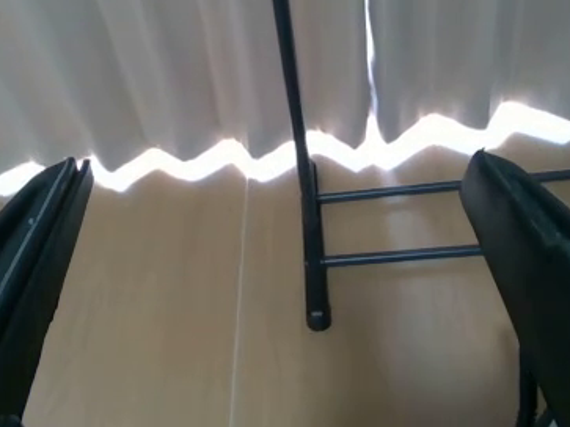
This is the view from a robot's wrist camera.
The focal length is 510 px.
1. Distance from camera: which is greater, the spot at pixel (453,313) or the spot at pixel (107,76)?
the spot at pixel (107,76)
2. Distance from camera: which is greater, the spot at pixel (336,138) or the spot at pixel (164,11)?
the spot at pixel (336,138)
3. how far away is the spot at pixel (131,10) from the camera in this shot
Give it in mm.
~886 mm
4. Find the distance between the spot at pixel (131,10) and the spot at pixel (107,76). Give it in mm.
~159 mm
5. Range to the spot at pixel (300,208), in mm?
~992 mm
